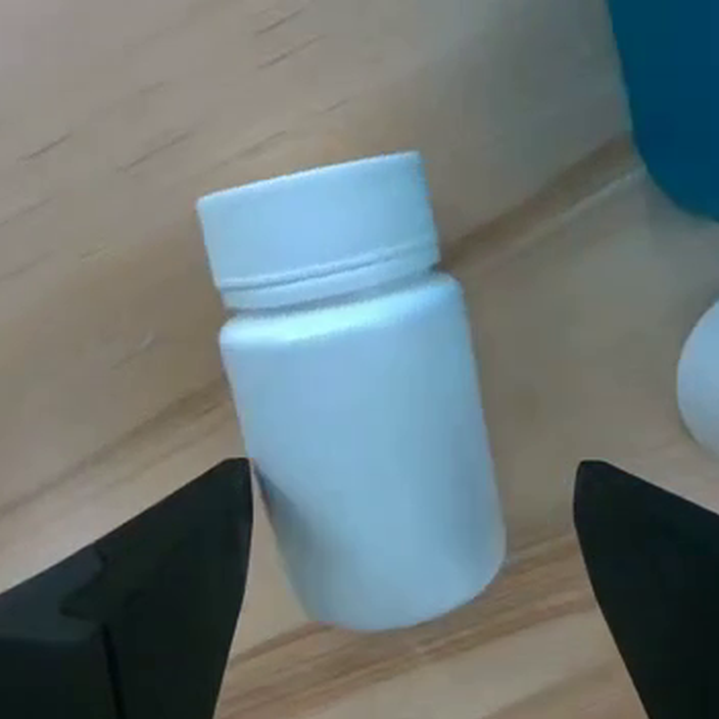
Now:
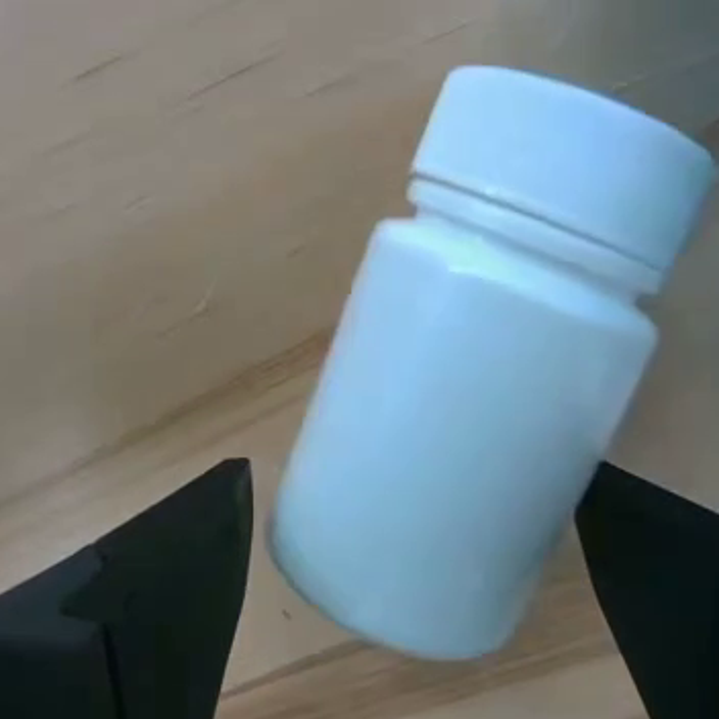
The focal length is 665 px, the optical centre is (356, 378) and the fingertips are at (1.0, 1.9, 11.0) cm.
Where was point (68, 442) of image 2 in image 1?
[50, 458]
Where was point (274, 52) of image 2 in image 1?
[195, 127]
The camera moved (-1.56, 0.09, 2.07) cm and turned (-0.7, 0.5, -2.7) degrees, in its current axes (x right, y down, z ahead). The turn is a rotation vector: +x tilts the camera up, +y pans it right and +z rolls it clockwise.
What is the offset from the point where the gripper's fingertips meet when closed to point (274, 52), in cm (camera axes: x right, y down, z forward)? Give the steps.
In image 1: (195, 127)
Lens distortion: small
With the camera's turn undone = (195, 127) rotated by (0.7, -0.5, 2.7) degrees = (200, 110)
Shift in x = 200 - 274 = -74 px
Pixels from centre = 200 - 356 = -156 px
Depth = (focal length × move right - pixels from centre × move ahead) / shift = (665 × (-1.56) - (-156) × 2.07) / (-74) = (-1037.4 - (-322.92)) / (-74) = -714.48 / (-74) = 9.7 cm
Right of the camera = (x - centre x) × depth / focal length = (274 - 356) × 9.7 / 665 = -1.2 cm
Down from the camera = (y - centre y) × depth / focal length = (52 - 378) × 9.7 / 665 = -4.8 cm
Offset = (right, down, depth) - fingertips = (-1.2, -4.8, 9.7) - (1.0, 1.9, 11.0) = (-2.2, -6.7, -1.3) cm
Between the fingers? no
